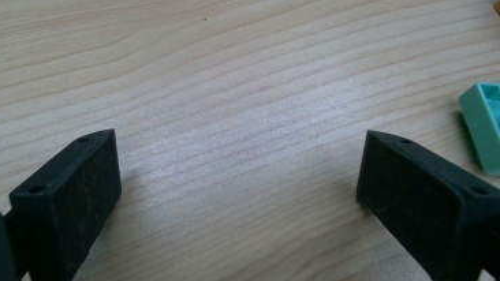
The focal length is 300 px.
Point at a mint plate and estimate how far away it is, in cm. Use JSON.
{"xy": [484, 126], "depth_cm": 10.0}
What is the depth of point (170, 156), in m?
0.107
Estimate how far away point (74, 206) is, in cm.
6.3
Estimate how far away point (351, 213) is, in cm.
9.8
